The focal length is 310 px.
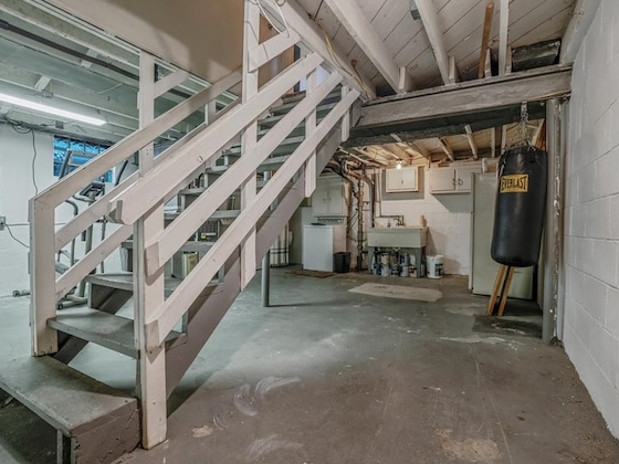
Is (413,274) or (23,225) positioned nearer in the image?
(23,225)

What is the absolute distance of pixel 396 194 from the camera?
7488 mm

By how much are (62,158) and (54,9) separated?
13.3 feet

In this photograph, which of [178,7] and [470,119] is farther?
[470,119]

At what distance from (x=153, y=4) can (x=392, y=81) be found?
211 centimetres

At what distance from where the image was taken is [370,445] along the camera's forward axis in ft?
4.61

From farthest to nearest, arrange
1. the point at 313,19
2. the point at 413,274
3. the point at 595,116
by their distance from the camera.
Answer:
the point at 413,274, the point at 313,19, the point at 595,116

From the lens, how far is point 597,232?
5.99ft

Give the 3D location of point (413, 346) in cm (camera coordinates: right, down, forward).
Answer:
(88, 97, 266)

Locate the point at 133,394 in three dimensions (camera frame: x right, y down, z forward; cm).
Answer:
(-79, 73, 140)

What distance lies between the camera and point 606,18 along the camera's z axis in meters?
1.73

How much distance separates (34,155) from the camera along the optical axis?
4.87 m

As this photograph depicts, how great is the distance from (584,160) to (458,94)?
1221mm

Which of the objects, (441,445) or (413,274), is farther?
(413,274)

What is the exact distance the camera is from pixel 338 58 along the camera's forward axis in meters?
2.67

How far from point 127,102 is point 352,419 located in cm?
438

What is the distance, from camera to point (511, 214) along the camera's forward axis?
2.65 metres

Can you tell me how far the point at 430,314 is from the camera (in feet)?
12.1

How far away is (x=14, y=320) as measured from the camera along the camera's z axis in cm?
333

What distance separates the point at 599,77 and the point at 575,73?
0.70 meters

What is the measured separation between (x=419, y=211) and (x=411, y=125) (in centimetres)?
407

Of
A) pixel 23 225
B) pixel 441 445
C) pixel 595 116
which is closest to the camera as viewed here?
pixel 441 445

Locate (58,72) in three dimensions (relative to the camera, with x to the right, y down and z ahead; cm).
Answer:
(-252, -160, 312)
